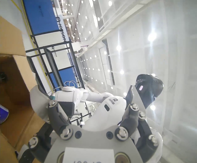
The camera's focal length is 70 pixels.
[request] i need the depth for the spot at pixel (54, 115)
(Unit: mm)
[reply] 69 millimeters
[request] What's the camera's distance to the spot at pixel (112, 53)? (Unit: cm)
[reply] 594.7 centimeters
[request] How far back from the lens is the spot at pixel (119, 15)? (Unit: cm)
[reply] 416.1 centimeters
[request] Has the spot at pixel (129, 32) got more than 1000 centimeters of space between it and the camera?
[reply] nope
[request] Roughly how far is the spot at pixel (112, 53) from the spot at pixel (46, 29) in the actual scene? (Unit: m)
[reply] 4.614 meters
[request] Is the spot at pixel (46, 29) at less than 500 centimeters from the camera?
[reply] yep
